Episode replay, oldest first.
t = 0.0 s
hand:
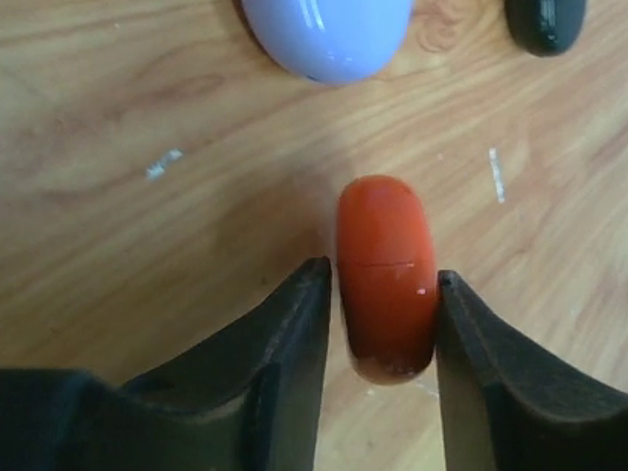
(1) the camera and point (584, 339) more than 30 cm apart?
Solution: Yes.
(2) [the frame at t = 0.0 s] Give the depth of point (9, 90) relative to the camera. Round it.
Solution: 10 cm.
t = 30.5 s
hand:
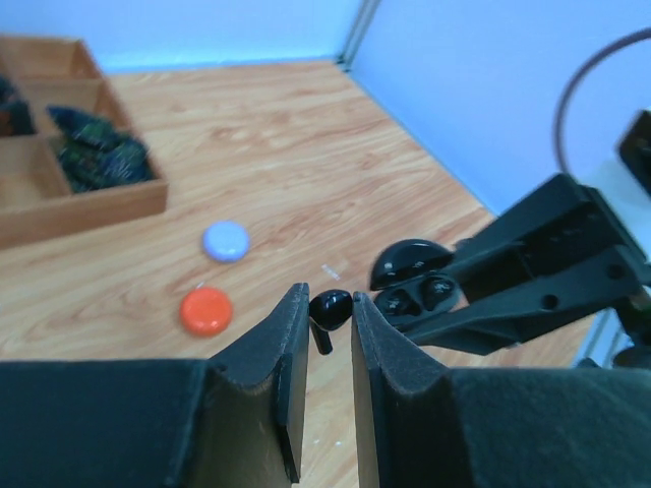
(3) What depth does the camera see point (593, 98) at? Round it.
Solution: 63 cm.
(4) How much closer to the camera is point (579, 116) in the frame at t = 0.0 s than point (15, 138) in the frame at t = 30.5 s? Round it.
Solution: 7 cm.
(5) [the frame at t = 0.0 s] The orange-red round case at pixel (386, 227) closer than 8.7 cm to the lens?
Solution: No.
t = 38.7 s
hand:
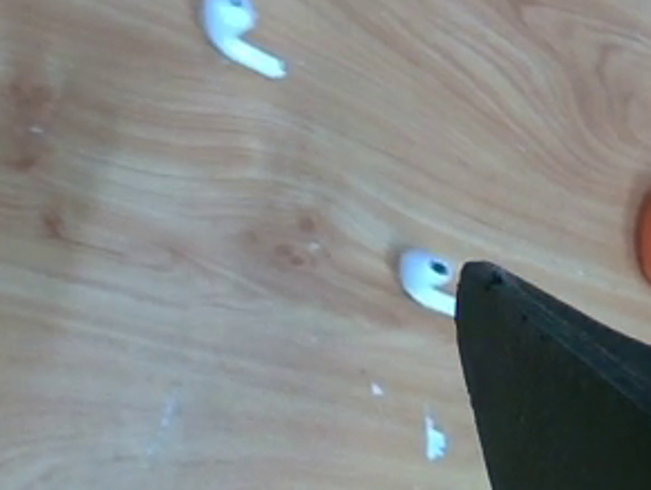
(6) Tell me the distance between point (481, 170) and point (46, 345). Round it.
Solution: 15 cm.
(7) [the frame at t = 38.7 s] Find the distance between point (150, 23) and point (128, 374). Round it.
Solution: 10 cm.
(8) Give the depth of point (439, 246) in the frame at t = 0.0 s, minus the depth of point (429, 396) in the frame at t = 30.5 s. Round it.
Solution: 18 cm.
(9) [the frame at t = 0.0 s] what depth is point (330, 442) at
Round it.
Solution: 18 cm.
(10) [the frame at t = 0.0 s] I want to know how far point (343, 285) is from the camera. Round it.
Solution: 12 cm.
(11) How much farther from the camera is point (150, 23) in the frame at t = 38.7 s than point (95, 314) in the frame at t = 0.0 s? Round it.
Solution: 13 cm.
